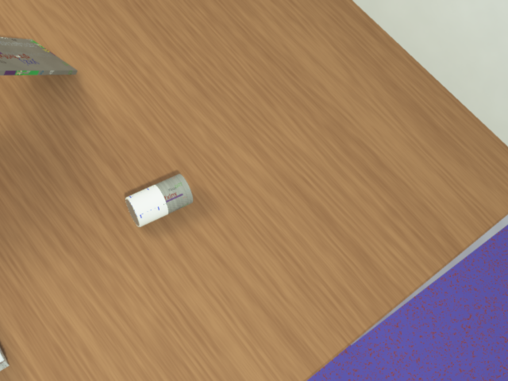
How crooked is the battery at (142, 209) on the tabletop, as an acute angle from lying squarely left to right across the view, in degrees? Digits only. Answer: 31
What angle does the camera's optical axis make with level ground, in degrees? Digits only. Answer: 62
